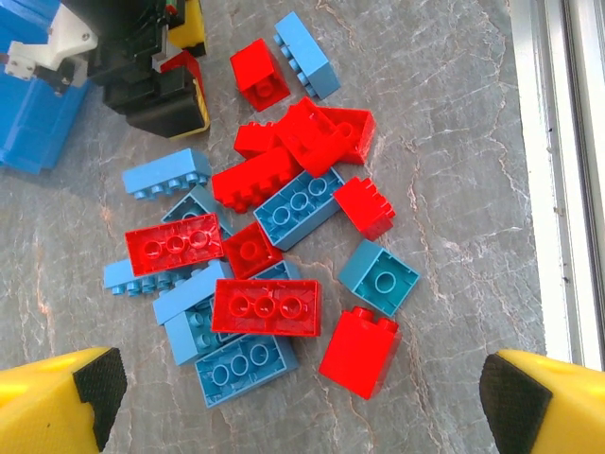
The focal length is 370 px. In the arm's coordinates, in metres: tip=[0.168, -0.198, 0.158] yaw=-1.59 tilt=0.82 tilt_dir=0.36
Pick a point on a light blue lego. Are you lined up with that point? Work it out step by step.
Light blue lego: at (374, 274)
Going straight down, the gripper lands at: (389, 352)
Error right in the image ≈ -0.007 m
Error up in the image ≈ 0.044 m
Image right, in the arm's axes = (cos(yaw), sin(yaw)) = (cos(-1.59), sin(-1.59)) = (-0.019, -1.000)
Image up, in the arm's axes = (-sin(yaw), cos(yaw)) = (1.000, -0.019)
Move = error right × image right + error up × image up = -0.007 × (-0.019, -1.000) + 0.044 × (1.000, -0.019) = (0.044, 0.006) m
Goal = tip + move = (0.168, -0.198) + (0.044, 0.006) = (0.212, -0.192) m
Distance to move = √(0.044² + 0.006²) = 0.044 m
Lined up (within 0.02 m)? 0.044 ≥ 0.02, so no
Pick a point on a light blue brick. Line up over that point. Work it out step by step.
Light blue brick: at (303, 203)
Going straight down, the gripper lands at: (389, 352)
Error right in the image ≈ -0.057 m
Error up in the image ≈ 0.100 m
Image right, in the arm's axes = (cos(yaw), sin(yaw)) = (cos(-1.59), sin(-1.59)) = (-0.019, -1.000)
Image up, in the arm's axes = (-sin(yaw), cos(yaw)) = (1.000, -0.019)
Move = error right × image right + error up × image up = -0.057 × (-0.019, -1.000) + 0.100 × (1.000, -0.019) = (0.101, 0.055) m
Goal = tip + move = (0.168, -0.198) + (0.101, 0.055) = (0.269, -0.143) m
Distance to move = √(0.101² + 0.055²) = 0.115 m
Lined up before moving (within 0.02 m)? 0.115 ≥ 0.02, so no
